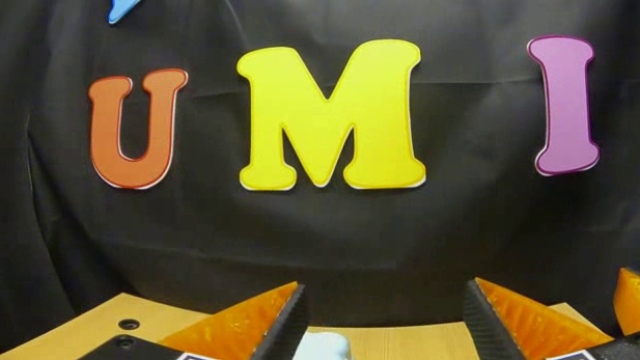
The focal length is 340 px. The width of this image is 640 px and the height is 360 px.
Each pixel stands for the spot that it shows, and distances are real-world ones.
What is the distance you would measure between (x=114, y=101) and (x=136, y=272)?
0.404 m

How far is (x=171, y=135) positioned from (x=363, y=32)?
15.25 inches

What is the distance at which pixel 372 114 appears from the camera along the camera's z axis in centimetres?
46.8

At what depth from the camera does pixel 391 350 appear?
45.8cm

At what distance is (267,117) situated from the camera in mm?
505

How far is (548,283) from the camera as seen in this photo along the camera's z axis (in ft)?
1.541

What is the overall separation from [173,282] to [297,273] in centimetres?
28.1

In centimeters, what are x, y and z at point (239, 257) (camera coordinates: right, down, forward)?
(-14.6, 15.4, 55.2)

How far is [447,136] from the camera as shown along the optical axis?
1.499 feet

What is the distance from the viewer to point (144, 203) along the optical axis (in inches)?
23.07

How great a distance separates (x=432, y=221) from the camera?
0.480 m

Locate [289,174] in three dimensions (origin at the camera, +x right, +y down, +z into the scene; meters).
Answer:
(-0.047, -0.008, 0.505)

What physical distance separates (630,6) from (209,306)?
1.108 meters

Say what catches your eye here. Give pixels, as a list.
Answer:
- wooden table (75, 335)

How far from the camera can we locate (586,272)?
17.73 inches
